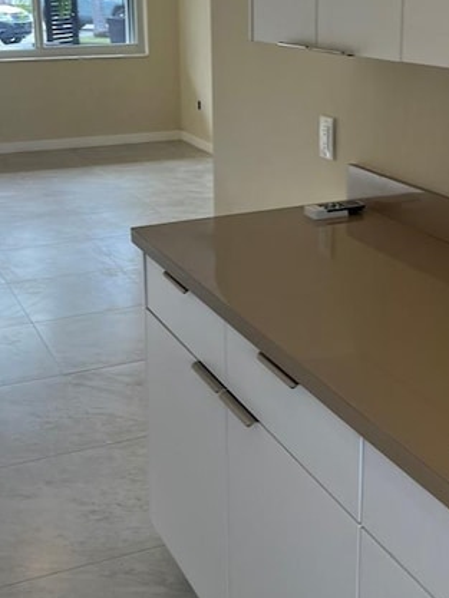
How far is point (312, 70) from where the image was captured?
7.88 feet

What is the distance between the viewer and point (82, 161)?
720 centimetres

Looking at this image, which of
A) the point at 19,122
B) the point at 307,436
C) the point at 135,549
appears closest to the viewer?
the point at 307,436

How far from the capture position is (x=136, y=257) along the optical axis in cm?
478

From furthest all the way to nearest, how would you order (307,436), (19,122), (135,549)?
1. (19,122)
2. (135,549)
3. (307,436)

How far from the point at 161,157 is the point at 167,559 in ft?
17.4

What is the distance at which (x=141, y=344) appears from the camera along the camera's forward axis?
12.1ft

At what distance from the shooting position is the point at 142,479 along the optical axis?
109 inches

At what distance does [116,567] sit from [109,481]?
1.35 ft

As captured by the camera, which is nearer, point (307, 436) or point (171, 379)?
point (307, 436)

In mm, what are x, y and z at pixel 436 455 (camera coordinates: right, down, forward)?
(262, 190, 1135)

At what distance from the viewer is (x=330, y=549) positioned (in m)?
1.42

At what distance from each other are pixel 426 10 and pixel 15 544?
175 centimetres

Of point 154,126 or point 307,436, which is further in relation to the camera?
point 154,126

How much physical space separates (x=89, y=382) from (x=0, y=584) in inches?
43.9

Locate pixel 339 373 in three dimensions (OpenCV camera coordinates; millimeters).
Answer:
(171, 109, 1357)

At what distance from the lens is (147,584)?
231 cm

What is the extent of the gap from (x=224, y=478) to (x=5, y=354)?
201 cm

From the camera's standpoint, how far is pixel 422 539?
1172mm

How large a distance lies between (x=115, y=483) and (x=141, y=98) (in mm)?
5568

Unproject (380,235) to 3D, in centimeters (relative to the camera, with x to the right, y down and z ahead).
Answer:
(35, -14, 202)

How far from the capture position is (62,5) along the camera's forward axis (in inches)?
291

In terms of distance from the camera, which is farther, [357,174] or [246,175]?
[246,175]
